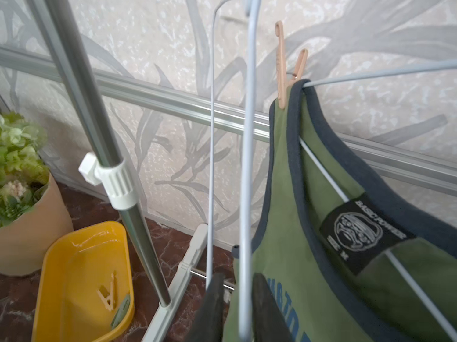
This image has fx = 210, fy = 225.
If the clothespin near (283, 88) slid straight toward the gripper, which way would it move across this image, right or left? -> left
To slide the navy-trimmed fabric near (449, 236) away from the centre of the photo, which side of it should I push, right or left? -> left
